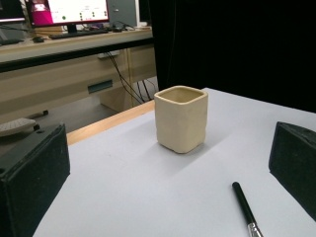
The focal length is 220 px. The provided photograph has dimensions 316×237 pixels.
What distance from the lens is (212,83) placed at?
137.0 centimetres

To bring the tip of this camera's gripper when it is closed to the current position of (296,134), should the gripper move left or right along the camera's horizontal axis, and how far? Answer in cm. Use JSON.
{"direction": "right", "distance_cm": 4.8}

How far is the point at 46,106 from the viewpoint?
4.623 feet

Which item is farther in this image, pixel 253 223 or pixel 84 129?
pixel 84 129

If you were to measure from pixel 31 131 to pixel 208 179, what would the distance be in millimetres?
1866

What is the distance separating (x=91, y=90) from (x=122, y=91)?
12.75 inches

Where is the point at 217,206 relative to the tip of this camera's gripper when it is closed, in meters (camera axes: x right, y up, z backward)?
(0.079, -0.116, -0.189)

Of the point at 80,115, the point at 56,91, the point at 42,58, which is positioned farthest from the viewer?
the point at 80,115

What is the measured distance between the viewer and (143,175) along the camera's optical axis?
36.7 cm

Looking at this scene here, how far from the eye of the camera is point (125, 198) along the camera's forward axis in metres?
0.324

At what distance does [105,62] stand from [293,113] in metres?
1.335

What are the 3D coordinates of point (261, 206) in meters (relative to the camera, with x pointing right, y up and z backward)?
(0.142, -0.120, -0.301)

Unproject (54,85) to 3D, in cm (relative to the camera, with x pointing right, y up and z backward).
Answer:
(-69.8, 22.2, -139.6)

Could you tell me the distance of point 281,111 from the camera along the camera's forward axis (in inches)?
22.14

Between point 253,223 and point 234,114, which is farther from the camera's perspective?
point 234,114

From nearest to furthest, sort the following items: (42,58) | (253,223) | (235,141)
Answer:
(253,223) < (235,141) < (42,58)

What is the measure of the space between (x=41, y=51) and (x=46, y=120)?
934 millimetres

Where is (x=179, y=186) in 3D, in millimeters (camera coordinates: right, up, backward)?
(33, -107, -341)

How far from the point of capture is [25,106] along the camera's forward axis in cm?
132.1

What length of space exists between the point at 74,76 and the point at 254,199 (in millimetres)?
1426

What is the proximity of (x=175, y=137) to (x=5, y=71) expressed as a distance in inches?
36.61

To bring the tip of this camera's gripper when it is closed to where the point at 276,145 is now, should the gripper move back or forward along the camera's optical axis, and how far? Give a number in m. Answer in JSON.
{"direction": "back", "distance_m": 0.022}

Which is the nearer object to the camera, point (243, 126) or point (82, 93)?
point (243, 126)

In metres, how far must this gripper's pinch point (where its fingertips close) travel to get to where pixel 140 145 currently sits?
0.342

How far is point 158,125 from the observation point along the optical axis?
1.378 ft

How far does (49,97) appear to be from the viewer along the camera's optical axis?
1.404 m

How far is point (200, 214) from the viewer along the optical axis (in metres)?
0.294
